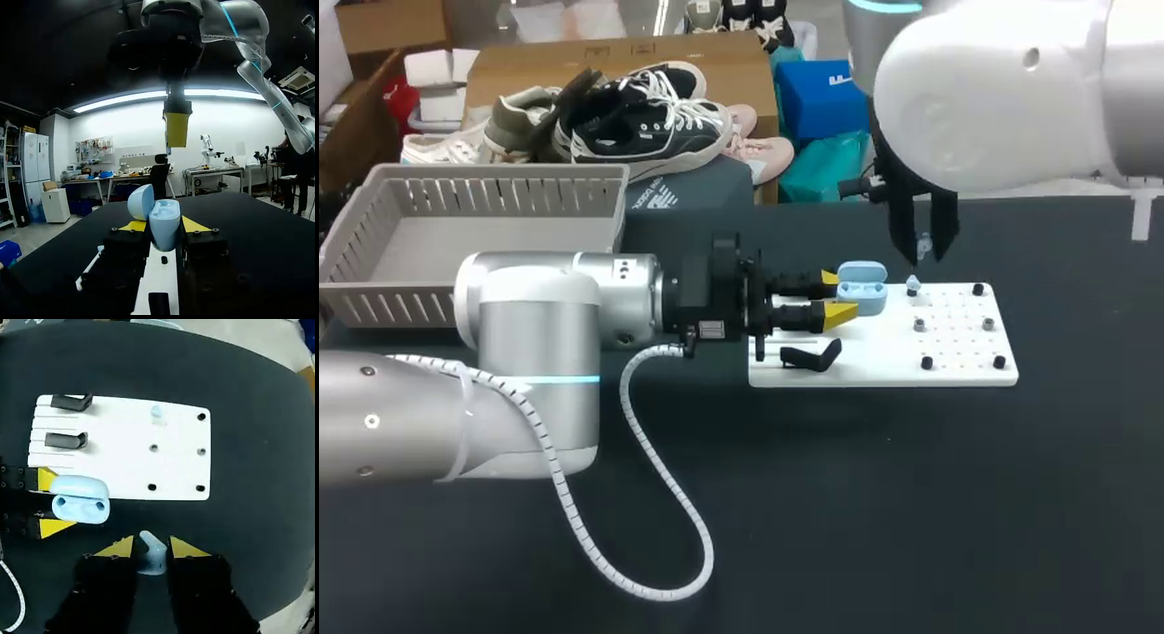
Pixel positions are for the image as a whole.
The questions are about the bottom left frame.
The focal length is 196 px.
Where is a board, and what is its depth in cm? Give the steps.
Position in the image: (122, 464)
Endpoints: (118, 498), (122, 398)
Span in pixels = √((122 - 118)² + (498 - 398)²) = 100 px
Actual span ≈ 15.9 cm
Distance = focal length × actual span / span in pixels = 196 × 15.9 / 100 = 31.2 cm
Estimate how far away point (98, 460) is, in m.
0.29
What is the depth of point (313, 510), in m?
0.39
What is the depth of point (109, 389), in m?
0.31
